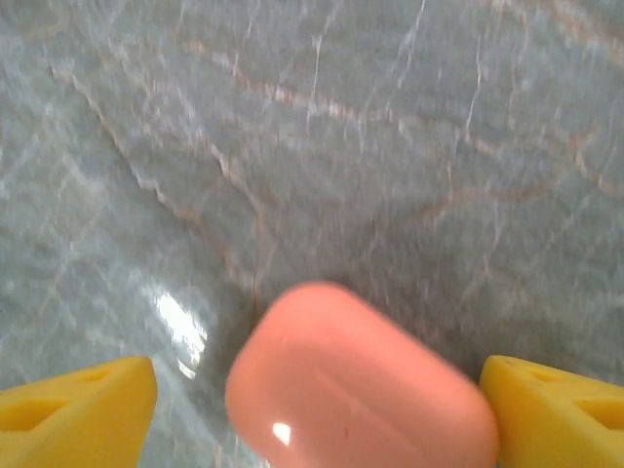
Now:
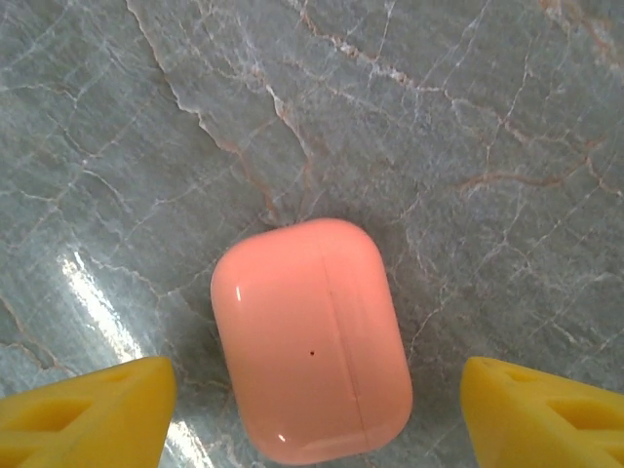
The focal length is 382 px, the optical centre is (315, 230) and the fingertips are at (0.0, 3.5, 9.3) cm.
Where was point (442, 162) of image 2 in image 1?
[398, 191]
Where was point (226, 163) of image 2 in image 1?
[185, 229]
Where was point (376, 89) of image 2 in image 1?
[316, 128]
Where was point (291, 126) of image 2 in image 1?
[238, 184]
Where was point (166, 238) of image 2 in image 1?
[143, 306]
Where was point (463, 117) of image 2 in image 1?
[414, 138]
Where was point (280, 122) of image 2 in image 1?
[227, 182]
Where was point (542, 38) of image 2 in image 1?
[493, 32]
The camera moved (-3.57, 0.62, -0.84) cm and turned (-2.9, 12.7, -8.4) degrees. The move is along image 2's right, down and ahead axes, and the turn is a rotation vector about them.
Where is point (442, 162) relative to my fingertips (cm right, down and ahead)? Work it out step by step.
Match in image 1: (398, 191)
Lens distortion: small
Without the rotation = (398, 191) rotated by (2.9, -12.7, 8.4) degrees = (319, 179)
Shift in x = 319 - 442 = -123 px
Pixels from centre = 319 - 315 = 4 px
Depth = (focal length × move right - pixels from centre × move ahead) / shift = (382 × (-3.57) - 4 × (-0.84)) / (-123) = (-1363.74 - (-3.36)) / (-123) = -1360.38 / (-123) = 11.1 cm
Right of the camera = (x - centre x) × depth / focal length = (442 - 315) × 11.1 / 382 = 3.7 cm
Down from the camera = (y - centre y) × depth / focal length = (162 - 230) × 11.1 / 382 = -2.0 cm
Offset = (right, down, depth) - fingertips = (3.7, -2.0, 11.1) - (0.0, 3.5, 9.3) = (3.7, -5.5, 1.8) cm
Between the fingers? no
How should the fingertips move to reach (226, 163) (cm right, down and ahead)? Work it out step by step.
Match in image 1: (185, 229)
Lens distortion: small
Without the rotation = (185, 229) rotated by (2.9, -12.7, 8.4) degrees = (84, 181)
Shift in x = 84 - 226 = -142 px
Pixels from centre = 84 - 315 = -231 px
Depth = (focal length × move right - pixels from centre × move ahead) / shift = (382 × (-3.57) - (-231) × (-0.84)) / (-142) = (-1363.74 - 194.04) / (-142) = -1557.78 / (-142) = 11.0 cm
Right of the camera = (x - centre x) × depth / focal length = (226 - 315) × 11.0 / 382 = -2.6 cm
Down from the camera = (y - centre y) × depth / focal length = (163 - 230) × 11.0 / 382 = -1.9 cm
Offset = (right, down, depth) - fingertips = (-2.6, -1.9, 11.0) - (0.0, 3.5, 9.3) = (-2.6, -5.4, 1.7) cm
Between the fingers? no
